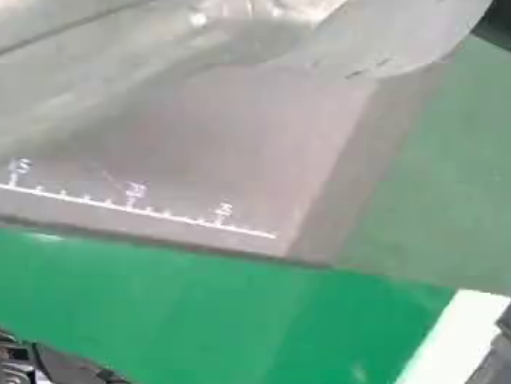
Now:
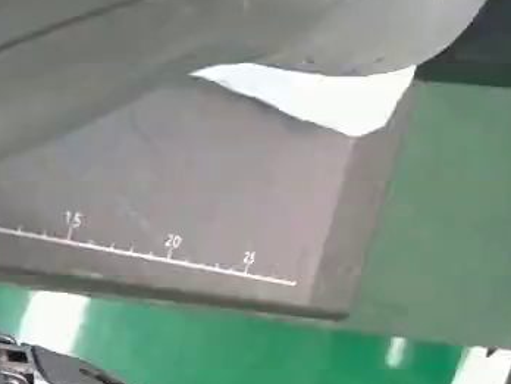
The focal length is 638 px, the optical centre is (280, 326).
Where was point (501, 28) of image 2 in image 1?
out of view
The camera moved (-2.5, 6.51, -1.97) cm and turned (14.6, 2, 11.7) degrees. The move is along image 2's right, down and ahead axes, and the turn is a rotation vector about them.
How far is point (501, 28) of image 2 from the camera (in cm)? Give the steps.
Same point in image 1: out of view, so can't triangulate
Depth by eye ≈ 30.8 cm
